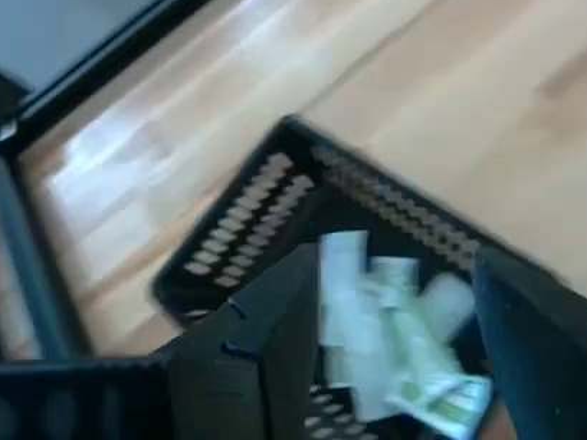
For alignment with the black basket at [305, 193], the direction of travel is left.
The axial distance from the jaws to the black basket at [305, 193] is 15.4 centimeters.
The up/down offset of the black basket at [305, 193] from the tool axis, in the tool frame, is 4.1 centimeters down.
